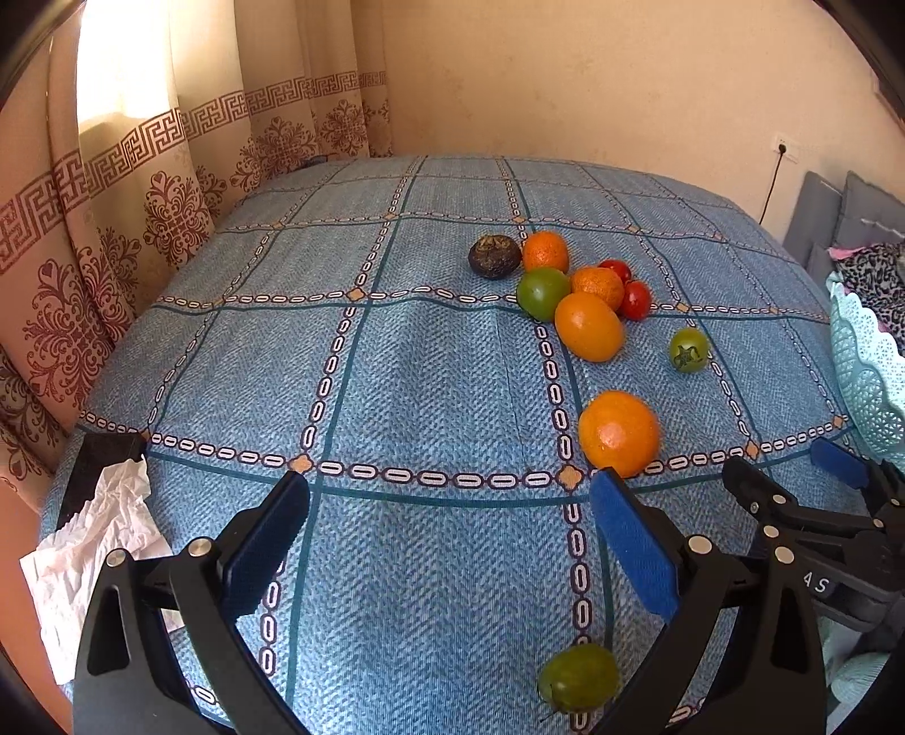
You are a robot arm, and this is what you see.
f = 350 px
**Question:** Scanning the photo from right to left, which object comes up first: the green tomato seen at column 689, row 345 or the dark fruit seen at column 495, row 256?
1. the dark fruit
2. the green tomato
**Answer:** 2. the green tomato

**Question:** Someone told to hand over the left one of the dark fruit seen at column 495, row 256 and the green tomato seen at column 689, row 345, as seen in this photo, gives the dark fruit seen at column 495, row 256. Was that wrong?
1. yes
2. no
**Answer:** 2. no

